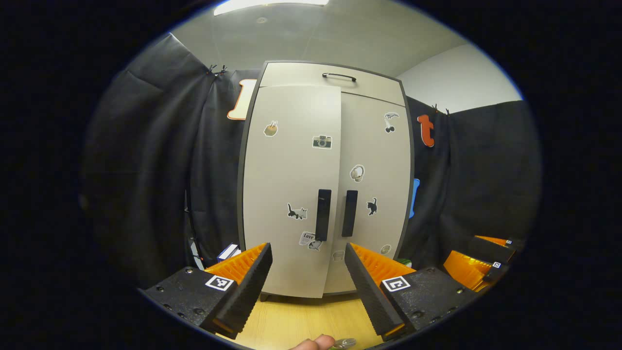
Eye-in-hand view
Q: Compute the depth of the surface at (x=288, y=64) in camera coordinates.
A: 401 mm
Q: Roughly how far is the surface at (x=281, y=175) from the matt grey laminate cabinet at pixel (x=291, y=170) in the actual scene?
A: 29 mm
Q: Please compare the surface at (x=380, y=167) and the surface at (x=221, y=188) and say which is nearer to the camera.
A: the surface at (x=380, y=167)
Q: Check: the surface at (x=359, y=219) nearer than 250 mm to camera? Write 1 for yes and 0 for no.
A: 0
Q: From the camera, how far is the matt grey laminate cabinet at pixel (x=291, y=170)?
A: 381 mm
